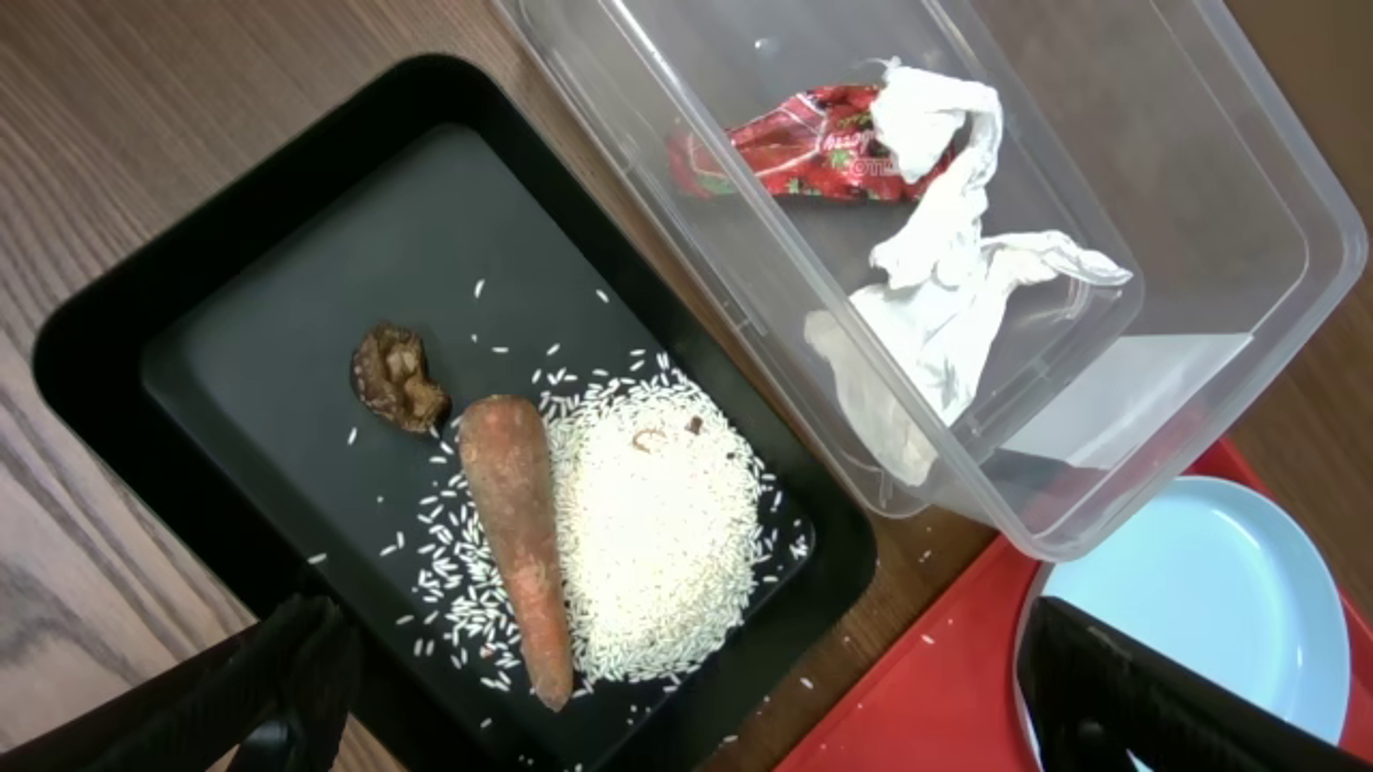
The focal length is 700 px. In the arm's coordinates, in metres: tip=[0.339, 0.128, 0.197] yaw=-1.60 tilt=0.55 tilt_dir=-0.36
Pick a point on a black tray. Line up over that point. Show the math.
Black tray: at (129, 367)
Where the gripper would land: (590, 497)
Offset right in the image: about -0.176 m
Offset up in the image: about 0.050 m
Image right, in the arm's axes = (cos(yaw), sin(yaw)) = (cos(-1.60), sin(-1.60)) = (-0.029, -1.000)
Image up, in the arm's axes = (-sin(yaw), cos(yaw)) = (1.000, -0.029)
Move = offset right * image right + offset up * image up = -0.176 * (-0.029, -1.000) + 0.050 * (1.000, -0.029) = (0.055, 0.175) m
Target = tip + move = (0.339, 0.128) + (0.055, 0.175) = (0.394, 0.303) m
Distance to move = sqrt(0.055^2 + 0.175^2) = 0.183 m
Lined up before moving (within 0.02 m)? 0.183 >= 0.02, so no
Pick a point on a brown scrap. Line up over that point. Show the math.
Brown scrap: at (397, 376)
Where the gripper would land: (590, 497)
Offset right in the image: about -0.074 m
Offset up in the image: about 0.048 m
Image right, in the arm's axes = (cos(yaw), sin(yaw)) = (cos(-1.60), sin(-1.60)) = (-0.029, -1.000)
Image up, in the arm's axes = (-sin(yaw), cos(yaw)) = (1.000, -0.029)
Move = offset right * image right + offset up * image up = -0.074 * (-0.029, -1.000) + 0.048 * (1.000, -0.029) = (0.050, 0.073) m
Target = tip + move = (0.339, 0.128) + (0.050, 0.073) = (0.389, 0.201) m
Distance to move = sqrt(0.050^2 + 0.073^2) = 0.088 m
Lined up before moving (within 0.02 m)? 0.088 >= 0.02, so no
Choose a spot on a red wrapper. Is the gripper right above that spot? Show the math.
Red wrapper: at (805, 146)
Where the gripper would land: (590, 497)
Offset right in the image: about 0.090 m
Offset up in the image: about 0.154 m
Image right, in the arm's axes = (cos(yaw), sin(yaw)) = (cos(-1.60), sin(-1.60)) = (-0.029, -1.000)
Image up, in the arm's axes = (-sin(yaw), cos(yaw)) = (1.000, -0.029)
Move = offset right * image right + offset up * image up = 0.090 * (-0.029, -1.000) + 0.154 * (1.000, -0.029) = (0.151, -0.094) m
Target = tip + move = (0.339, 0.128) + (0.151, -0.094) = (0.490, 0.034) m
Distance to move = sqrt(0.151^2 + (-0.094)^2) = 0.178 m
Lined up (within 0.02 m)? 0.178 >= 0.02, so no
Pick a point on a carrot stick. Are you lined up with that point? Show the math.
Carrot stick: at (522, 535)
Where the gripper would land: (590, 497)
Offset right in the image: about -0.027 m
Offset up in the image: about -0.012 m
Image right, in the arm's axes = (cos(yaw), sin(yaw)) = (cos(-1.60), sin(-1.60)) = (-0.029, -1.000)
Image up, in the arm's axes = (-sin(yaw), cos(yaw)) = (1.000, -0.029)
Move = offset right * image right + offset up * image up = -0.027 * (-0.029, -1.000) + (-0.012) * (1.000, -0.029) = (-0.011, 0.027) m
Target = tip + move = (0.339, 0.128) + (-0.011, 0.027) = (0.328, 0.155) m
Distance to move = sqrt((-0.011)^2 + 0.027^2) = 0.029 m
Lined up (within 0.02 m)? 0.029 >= 0.02, so no
